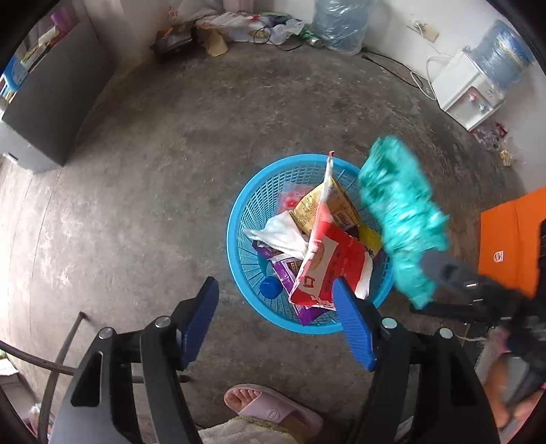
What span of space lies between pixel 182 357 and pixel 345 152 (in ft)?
1.977

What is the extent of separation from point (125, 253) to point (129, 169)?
0.787ft

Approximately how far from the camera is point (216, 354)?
1.369 ft

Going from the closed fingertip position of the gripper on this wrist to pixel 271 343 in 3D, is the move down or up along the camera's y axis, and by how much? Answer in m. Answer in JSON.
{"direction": "down", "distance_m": 0.224}

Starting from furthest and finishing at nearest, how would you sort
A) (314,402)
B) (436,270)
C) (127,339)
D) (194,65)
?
(194,65), (314,402), (436,270), (127,339)

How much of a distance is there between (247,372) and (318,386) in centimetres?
18.5

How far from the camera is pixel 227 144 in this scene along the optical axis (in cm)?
51.8

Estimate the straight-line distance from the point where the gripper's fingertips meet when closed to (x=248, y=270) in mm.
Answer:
147

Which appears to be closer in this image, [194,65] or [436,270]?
[436,270]

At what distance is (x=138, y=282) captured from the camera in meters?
0.432

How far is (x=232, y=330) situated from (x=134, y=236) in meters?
0.337

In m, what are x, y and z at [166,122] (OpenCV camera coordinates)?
(-0.328, -0.332, 0.520)

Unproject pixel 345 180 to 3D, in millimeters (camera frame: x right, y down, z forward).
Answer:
(114, -79, 312)

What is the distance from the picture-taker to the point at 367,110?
23.27 inches

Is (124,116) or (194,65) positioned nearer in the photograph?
(124,116)

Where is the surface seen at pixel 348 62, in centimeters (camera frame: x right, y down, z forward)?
(33.0, -73.0, 65.2)

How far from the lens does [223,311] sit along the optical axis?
439mm

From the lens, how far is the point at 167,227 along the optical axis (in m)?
0.464

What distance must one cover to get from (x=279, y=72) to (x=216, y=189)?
1.631 feet

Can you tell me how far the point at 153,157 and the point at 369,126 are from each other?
0.674 metres

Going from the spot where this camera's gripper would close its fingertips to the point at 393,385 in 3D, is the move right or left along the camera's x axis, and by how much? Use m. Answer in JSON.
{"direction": "right", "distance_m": 0.037}

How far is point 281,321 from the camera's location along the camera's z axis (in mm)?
241

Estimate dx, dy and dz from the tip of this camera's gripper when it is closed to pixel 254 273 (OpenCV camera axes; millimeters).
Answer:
(-26, 24, 156)

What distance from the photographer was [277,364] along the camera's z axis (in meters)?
0.423

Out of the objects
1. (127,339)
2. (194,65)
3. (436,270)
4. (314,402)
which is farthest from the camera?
(194,65)

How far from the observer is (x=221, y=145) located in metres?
0.516

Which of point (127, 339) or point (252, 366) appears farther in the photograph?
point (252, 366)
